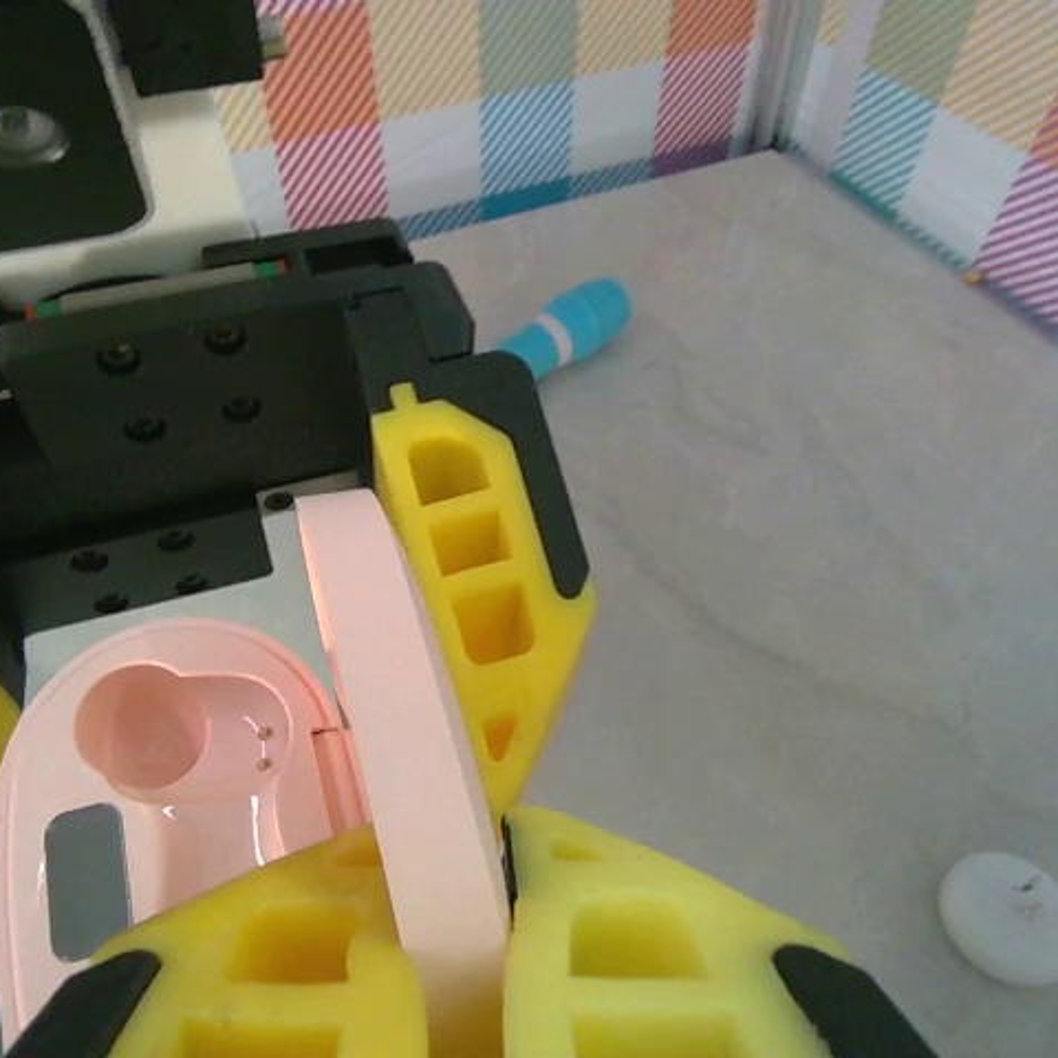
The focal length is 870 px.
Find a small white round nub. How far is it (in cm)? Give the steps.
Location: (1012, 920)
Edge pixels: (969, 961), (1052, 878)
Size in pixels = √((1052 - 969)² + (961 - 878)²) = 117 px
True size ≈ 4.8 cm
Depth = focal length · true size / size in pixels = 870 · 4.8 / 117 = 35.7 cm
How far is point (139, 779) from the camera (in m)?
0.103
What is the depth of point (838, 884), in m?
0.365
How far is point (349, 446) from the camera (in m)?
0.156
